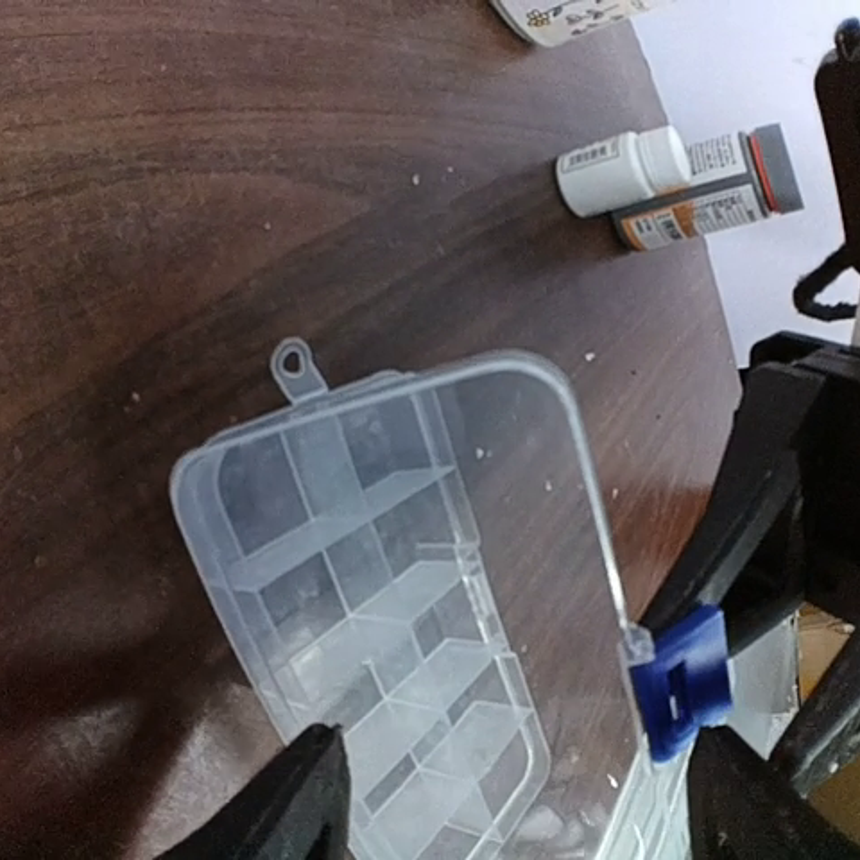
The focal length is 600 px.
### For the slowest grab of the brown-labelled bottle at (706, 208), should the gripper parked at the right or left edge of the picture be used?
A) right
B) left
B

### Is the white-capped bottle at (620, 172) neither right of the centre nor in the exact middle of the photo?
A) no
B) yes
A

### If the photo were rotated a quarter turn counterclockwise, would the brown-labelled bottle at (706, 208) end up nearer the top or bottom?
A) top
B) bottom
A

